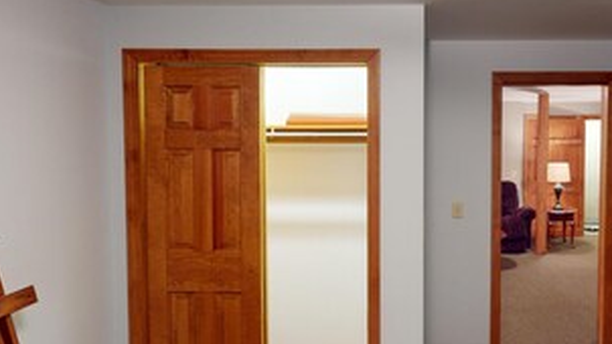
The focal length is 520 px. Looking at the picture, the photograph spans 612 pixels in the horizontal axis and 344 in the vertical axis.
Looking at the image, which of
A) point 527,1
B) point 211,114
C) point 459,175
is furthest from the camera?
point 459,175

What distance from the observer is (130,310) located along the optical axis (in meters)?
3.09

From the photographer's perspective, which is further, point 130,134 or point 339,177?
point 339,177

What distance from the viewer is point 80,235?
9.35 feet

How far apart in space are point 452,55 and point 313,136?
1159 mm

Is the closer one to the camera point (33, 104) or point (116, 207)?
point (33, 104)

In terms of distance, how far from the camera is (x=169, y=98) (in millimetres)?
2971

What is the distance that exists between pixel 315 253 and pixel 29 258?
1.84m

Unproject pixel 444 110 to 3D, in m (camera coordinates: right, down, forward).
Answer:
(1.02, -0.45, 3.62)

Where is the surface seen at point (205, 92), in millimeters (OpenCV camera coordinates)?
(-488, -426, 2908)

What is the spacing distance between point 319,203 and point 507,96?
16.2ft

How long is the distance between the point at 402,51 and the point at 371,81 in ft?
0.73

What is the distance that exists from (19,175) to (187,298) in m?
1.03

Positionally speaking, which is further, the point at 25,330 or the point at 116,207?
the point at 116,207

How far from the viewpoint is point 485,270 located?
361 centimetres

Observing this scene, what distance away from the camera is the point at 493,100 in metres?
3.54

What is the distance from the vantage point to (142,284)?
3.07m

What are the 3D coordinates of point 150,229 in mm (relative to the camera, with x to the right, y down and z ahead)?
(-782, 305, 3045)

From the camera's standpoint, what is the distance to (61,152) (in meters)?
2.71

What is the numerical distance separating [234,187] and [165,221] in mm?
427

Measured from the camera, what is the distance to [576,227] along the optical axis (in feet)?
25.2

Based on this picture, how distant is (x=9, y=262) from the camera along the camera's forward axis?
245 centimetres

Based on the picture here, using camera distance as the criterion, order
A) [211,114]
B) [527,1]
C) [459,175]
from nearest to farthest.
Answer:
[527,1], [211,114], [459,175]
